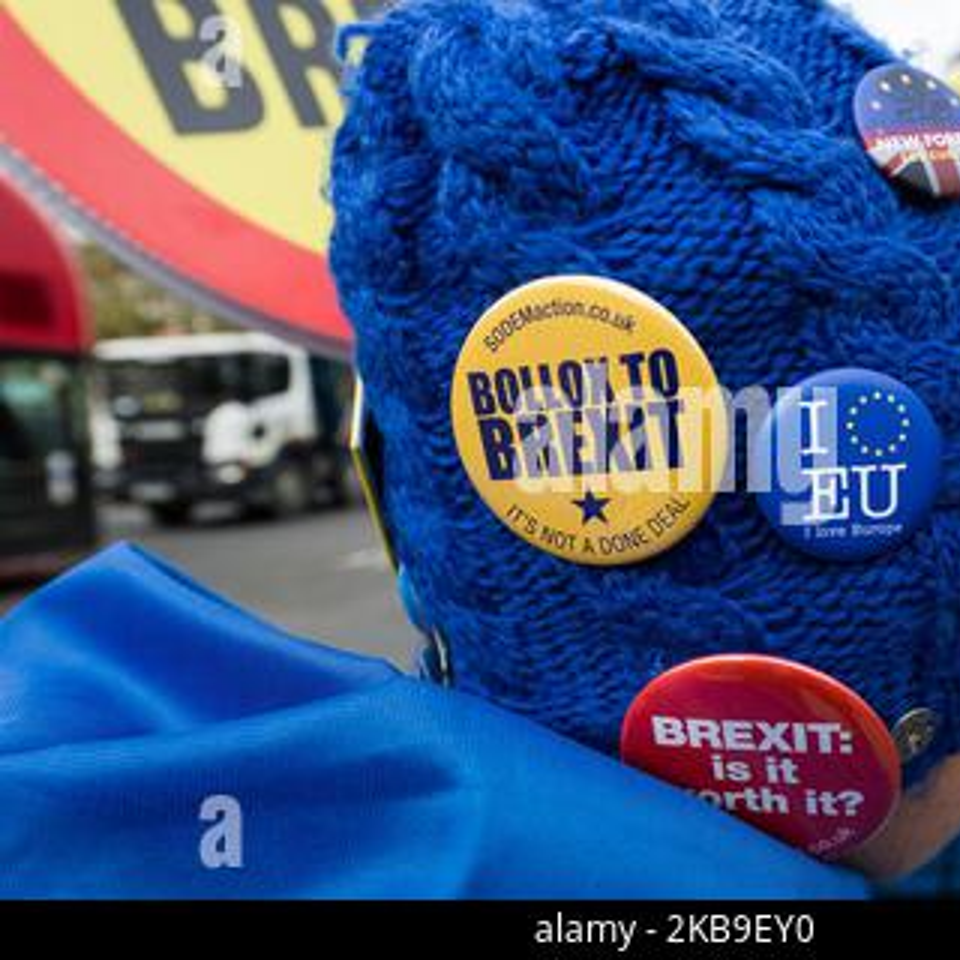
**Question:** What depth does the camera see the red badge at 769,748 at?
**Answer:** 16.4 in

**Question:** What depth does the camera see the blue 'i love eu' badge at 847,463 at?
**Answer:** 15.8 in

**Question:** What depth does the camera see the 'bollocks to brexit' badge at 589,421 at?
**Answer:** 16.1 in

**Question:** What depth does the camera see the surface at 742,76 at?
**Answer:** 16.0 in

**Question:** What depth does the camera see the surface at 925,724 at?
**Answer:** 16.8 in

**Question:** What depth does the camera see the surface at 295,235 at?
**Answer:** 22.1 in

